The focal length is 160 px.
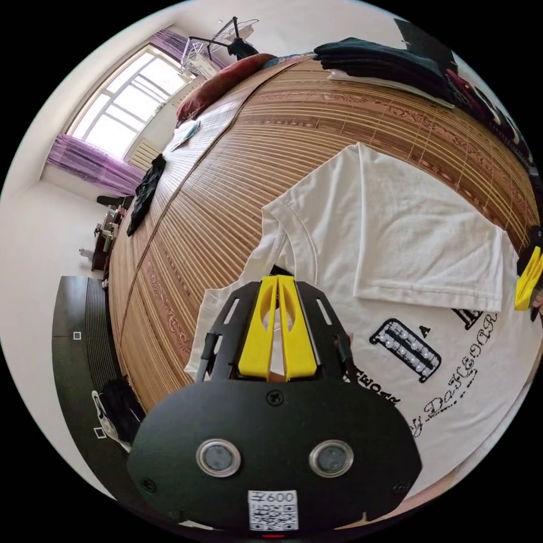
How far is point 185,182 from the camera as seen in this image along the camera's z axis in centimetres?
44.8

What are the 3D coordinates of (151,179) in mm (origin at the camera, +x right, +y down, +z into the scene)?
(-783, -620, 730)

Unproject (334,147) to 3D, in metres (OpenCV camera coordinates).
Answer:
(0.116, -0.246, 0.235)

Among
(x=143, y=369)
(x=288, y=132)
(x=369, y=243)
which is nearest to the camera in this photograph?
(x=369, y=243)

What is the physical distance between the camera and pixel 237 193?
1.048ft

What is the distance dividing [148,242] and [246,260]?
1.686ft

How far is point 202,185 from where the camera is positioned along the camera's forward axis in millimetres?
393

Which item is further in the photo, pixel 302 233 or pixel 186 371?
pixel 186 371

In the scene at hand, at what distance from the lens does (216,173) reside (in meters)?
0.374

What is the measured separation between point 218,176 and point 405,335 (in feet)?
1.678

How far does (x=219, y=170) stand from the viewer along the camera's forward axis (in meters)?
0.369

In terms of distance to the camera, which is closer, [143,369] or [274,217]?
[274,217]

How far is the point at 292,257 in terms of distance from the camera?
235 mm

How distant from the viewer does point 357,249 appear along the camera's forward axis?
7.82 inches

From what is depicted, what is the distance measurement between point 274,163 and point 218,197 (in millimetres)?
153

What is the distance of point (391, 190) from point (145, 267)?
2.438ft

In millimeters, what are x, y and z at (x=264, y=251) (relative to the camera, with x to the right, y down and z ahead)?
(-13, -38, 252)

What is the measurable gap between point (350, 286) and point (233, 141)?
1.667ft

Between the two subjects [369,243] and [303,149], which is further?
[303,149]

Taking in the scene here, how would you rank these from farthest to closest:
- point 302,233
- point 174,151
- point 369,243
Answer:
point 174,151 > point 302,233 > point 369,243

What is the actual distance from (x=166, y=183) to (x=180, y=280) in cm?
56.9

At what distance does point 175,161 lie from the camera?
60.7 cm

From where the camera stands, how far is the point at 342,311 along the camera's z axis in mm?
197
